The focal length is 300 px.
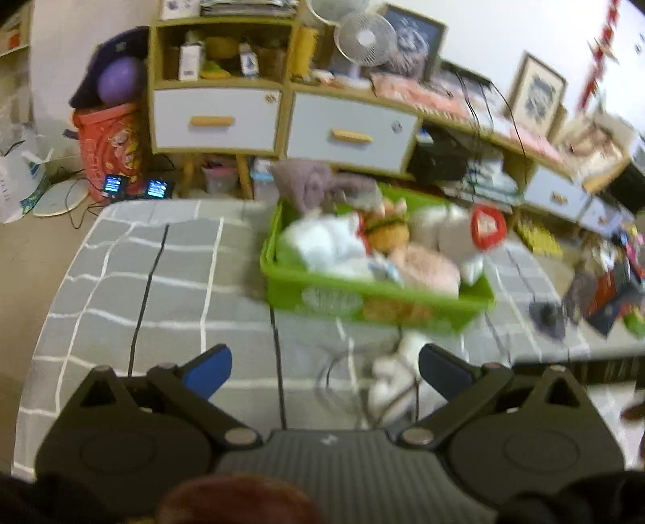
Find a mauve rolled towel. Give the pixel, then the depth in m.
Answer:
[302, 179], 0.315 m

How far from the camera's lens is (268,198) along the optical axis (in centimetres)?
96.9

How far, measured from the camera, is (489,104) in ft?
3.18

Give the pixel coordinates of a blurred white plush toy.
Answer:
(397, 369)

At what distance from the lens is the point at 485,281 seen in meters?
0.32

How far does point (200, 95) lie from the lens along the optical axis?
0.65m

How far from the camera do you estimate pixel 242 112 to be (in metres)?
0.71

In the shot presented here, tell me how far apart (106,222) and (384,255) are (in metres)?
0.39

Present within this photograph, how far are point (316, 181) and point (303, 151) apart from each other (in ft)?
1.88

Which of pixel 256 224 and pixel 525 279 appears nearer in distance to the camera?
pixel 256 224

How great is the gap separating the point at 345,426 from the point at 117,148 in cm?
102.5

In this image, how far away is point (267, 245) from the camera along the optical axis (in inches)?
11.16

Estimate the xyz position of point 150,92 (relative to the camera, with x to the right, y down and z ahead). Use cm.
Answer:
(-49.6, -51.3, 60.6)

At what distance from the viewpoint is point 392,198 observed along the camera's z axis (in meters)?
0.43

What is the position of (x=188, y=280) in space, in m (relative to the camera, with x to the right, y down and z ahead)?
(-0.156, 0.004, 0.307)

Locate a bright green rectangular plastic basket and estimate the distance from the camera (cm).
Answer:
(306,288), 28.3 cm

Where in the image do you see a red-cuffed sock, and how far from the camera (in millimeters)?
[489, 228], 284 millimeters

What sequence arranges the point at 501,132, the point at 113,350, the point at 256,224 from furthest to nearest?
1. the point at 501,132
2. the point at 256,224
3. the point at 113,350

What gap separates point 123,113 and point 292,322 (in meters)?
0.91

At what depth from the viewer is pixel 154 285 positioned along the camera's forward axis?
289 millimetres

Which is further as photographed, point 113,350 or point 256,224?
point 256,224
